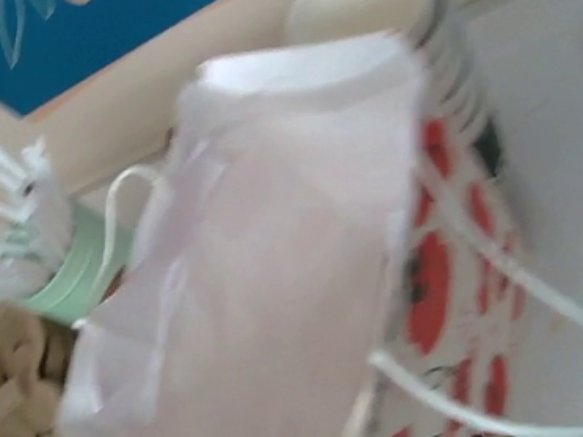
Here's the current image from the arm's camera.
1. Estimate the camera's range to point (x=419, y=238).
26.0 centimeters.
2. What's the depth to point (x=231, y=107)?
31.1 centimeters.
3. Compare the depth of point (x=72, y=223) and point (x=113, y=65). Which is farther?
Point (x=113, y=65).
4. If you measured straight from point (x=376, y=69) to point (x=506, y=179) with a ruler, what would you get?
26.2 centimeters.
5. For this image, determine the depth of point (x=506, y=179).
49.7 centimeters.
6. Checking: how far is point (x=427, y=90) from my camera right now?
26.0 centimeters.
7. i need the depth for point (x=376, y=69)
27.0 centimeters.
